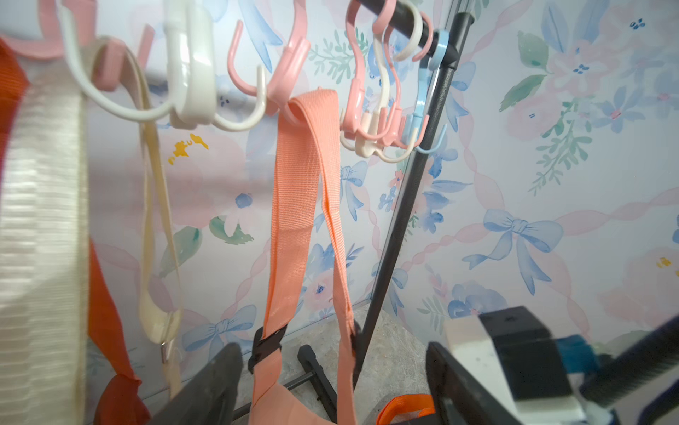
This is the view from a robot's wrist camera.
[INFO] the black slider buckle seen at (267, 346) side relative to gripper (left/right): left
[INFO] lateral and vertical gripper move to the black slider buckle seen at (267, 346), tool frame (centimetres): left by 7.3; down by 14.8
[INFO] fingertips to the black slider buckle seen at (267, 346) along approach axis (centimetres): 11.0
